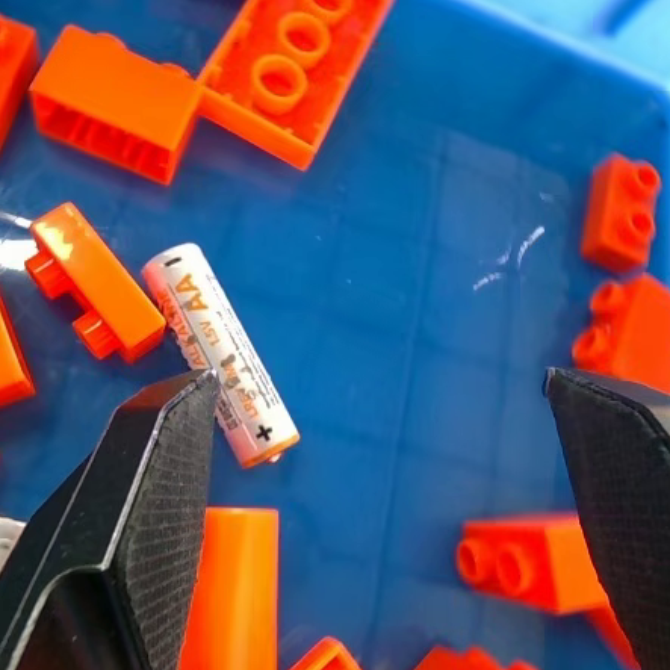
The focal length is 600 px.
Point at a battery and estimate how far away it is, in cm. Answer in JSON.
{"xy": [260, 431], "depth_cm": 12.6}
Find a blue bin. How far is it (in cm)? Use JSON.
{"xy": [409, 282], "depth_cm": 16.0}
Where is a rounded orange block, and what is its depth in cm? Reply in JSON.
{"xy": [227, 663], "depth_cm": 10.6}
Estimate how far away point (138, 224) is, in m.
0.143
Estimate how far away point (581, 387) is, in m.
0.088
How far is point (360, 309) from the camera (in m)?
0.155
